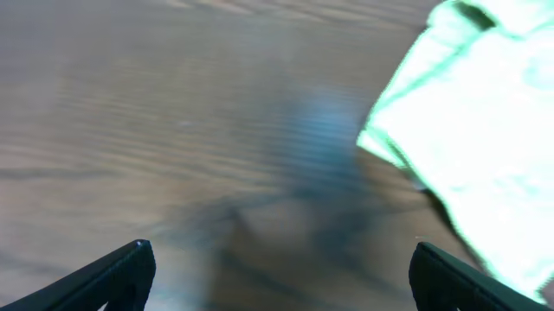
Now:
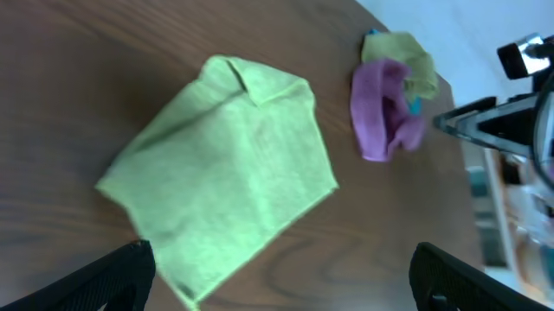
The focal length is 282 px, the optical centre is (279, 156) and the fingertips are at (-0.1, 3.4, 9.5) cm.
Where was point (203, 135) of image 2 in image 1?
[456, 78]
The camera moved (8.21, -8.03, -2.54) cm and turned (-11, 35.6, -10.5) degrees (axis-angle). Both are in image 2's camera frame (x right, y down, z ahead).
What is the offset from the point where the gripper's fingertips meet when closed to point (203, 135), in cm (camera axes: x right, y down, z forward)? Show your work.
Same point in image 1: (456, 78)
Lens distortion: small
Corrected for the turn = (456, 78) rotated by (11, -35.6, 10.5) degrees = (280, 49)
Shift in y = 49 - 135 = -86 px
Pixels from centre = 49 - 156 = -107 px
Depth = (focal length · move down - pixels from centre · move ahead) / shift = (282 · (-8.03) - (-107) · (-2.54)) / (-86) = (-2264.46 - 271.78) / (-86) = -2536.24 / (-86) = 29.5 cm
Right of the camera = (x - centre x) · depth / focal length = (203 - 279) · 29.5 / 282 = -8.0 cm
Down from the camera = (y - centre y) · depth / focal length = (135 - 156) · 29.5 / 282 = -2.2 cm
Offset = (right, down, depth) - fingertips = (-8.0, -2.2, 29.5) - (-0.1, 3.4, 9.5) = (-7.9, -5.6, 20.0) cm
Is that point where the fingertips would close? no
